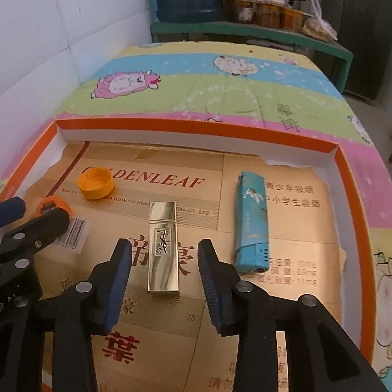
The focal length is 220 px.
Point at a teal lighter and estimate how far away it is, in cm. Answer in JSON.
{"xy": [251, 221], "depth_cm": 13.9}
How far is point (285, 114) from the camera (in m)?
0.242
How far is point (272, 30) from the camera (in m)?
0.569
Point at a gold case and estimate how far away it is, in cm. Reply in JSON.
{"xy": [163, 247], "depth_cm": 12.8}
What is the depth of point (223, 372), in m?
0.093
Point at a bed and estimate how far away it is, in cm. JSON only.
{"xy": [206, 87], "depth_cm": 29.4}
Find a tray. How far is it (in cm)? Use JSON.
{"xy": [351, 201], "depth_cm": 12.8}
